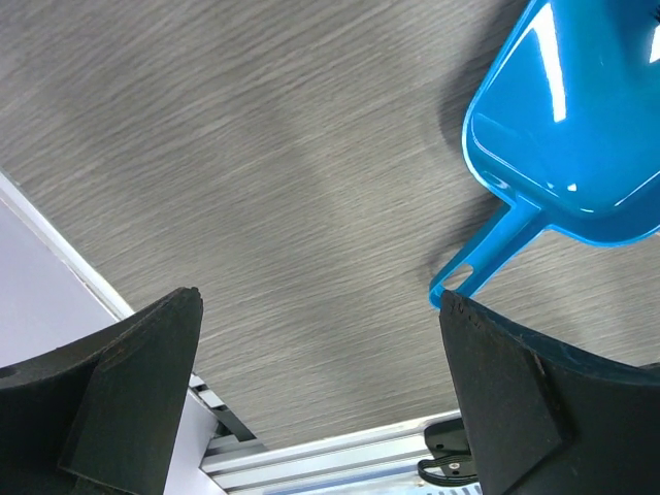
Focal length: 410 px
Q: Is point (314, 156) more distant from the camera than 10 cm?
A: Yep.
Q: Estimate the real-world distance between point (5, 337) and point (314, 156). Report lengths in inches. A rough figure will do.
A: 9 in.
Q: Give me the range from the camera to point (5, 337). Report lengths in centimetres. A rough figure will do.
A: 26 cm.
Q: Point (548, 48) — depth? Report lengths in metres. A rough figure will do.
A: 0.17 m.
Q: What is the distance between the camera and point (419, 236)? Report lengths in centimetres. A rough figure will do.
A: 23 cm.
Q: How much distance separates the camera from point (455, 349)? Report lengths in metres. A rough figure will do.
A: 0.13 m.
